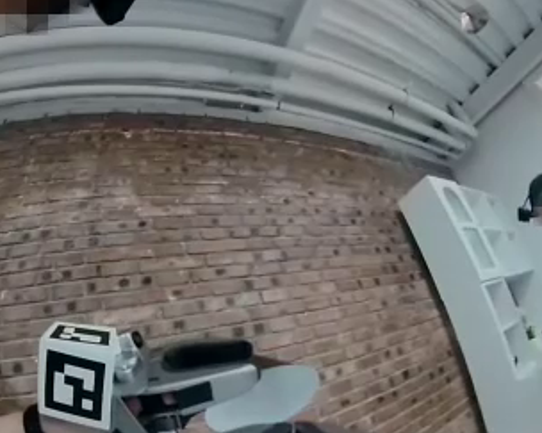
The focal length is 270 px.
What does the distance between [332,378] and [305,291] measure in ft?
1.21

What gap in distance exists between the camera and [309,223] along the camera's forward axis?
50.88 inches

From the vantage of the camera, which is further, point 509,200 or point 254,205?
point 509,200

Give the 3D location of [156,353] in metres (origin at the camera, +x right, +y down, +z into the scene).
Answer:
(-0.126, 0.140, 0.251)

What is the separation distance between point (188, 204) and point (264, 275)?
44.0 centimetres

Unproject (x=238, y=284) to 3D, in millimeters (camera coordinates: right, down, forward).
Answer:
(-127, 251, 989)

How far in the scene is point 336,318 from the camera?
1033 millimetres

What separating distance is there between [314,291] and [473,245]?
90.7cm

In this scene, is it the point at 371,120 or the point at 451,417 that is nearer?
the point at 451,417

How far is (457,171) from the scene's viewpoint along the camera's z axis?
2329 mm

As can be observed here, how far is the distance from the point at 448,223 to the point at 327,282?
73.3 cm

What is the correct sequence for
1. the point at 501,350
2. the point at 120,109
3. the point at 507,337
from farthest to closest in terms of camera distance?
the point at 120,109
the point at 507,337
the point at 501,350

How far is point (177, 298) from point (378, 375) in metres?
0.87

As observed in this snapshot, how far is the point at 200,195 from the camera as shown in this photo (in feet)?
3.88

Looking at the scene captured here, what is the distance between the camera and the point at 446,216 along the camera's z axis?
125.1 centimetres

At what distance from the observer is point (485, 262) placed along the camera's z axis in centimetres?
115.4

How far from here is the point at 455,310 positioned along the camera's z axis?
1.14 meters

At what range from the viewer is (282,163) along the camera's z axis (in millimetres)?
1494

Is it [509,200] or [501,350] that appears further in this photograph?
[509,200]

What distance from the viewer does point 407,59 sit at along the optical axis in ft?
6.01

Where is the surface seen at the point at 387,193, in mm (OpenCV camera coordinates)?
(756, -173, 1696)

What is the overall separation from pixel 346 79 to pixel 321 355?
4.857 feet

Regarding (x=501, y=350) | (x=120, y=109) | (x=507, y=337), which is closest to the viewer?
(x=501, y=350)
